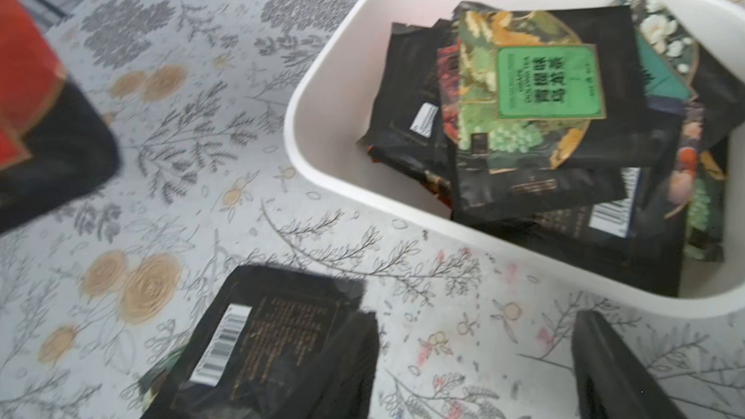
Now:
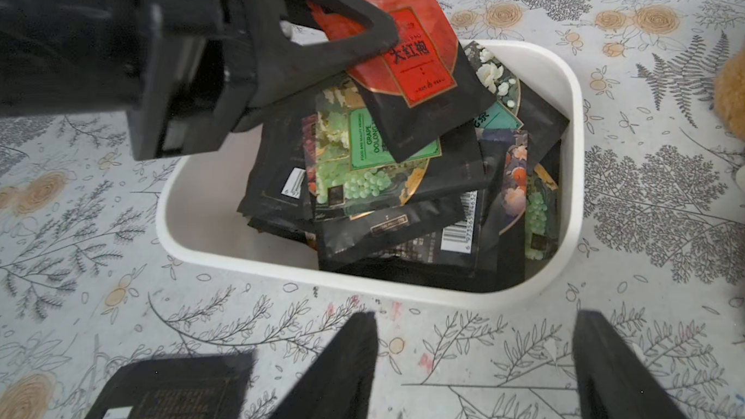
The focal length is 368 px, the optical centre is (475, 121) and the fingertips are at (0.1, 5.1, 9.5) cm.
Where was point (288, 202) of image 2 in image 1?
[416, 139]
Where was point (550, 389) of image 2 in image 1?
[693, 404]
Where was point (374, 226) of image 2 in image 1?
[516, 185]
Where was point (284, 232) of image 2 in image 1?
[403, 168]
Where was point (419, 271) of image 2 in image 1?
[560, 245]
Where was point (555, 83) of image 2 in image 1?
out of view
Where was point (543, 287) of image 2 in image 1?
[736, 306]
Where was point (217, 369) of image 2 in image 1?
[329, 291]
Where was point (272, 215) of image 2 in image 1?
[399, 150]
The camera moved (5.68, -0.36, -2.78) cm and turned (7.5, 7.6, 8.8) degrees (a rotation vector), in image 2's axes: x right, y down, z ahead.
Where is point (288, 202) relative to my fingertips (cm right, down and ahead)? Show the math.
Match in image 1: (416, 139)
Lens distortion: small
With the camera's turn undone = (416, 139) rotated by (-7.5, -7.6, -8.8) degrees = (371, 202)
Disparity in x = 371 − 288 = 83 px
Pixels from centre = 371 − 475 = -104 px
Depth = (focal length × move right − pixels from centre × move ahead) ÷ disparity = (368 × 5.68 − (-104) × (-2.78)) ÷ 83 = (2090.24 − 289.12) ÷ 83 = 1801.12 ÷ 83 = 21.7 cm
Right of the camera ≈ -11.0 cm
Down from the camera ≈ 4.4 cm
Offset = (right, down, depth) − fingertips = (-11.0, 4.4, 21.7) − (0.1, 5.1, 9.5) = (-11.1, -0.7, 12.2) cm
Would closing now pinch that exact spot? no
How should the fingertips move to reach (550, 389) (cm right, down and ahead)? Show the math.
Match in image 1: (693, 404)
Lens distortion: small
With the camera's turn undone = (693, 404) rotated by (-7.5, -7.6, -8.8) degrees = (695, 426)
Disparity in x = 695 − 550 = 145 px
Pixels from centre = 695 − 475 = 220 px
Depth = (focal length × move right − pixels from centre × move ahead) ÷ disparity = (368 × 5.68 − 220 × (-2.78)) ÷ 145 = (2090.24 − (-611.6)) ÷ 145 = 2701.84 ÷ 145 = 18.6 cm
Right of the camera ≈ 3.8 cm
Down from the camera ≈ 12.6 cm
Offset = (right, down, depth) − fingertips = (3.8, 12.6, 18.6) − (0.1, 5.1, 9.5) = (3.7, 7.5, 9.1) cm
Would closing now pinch that exact spot? no
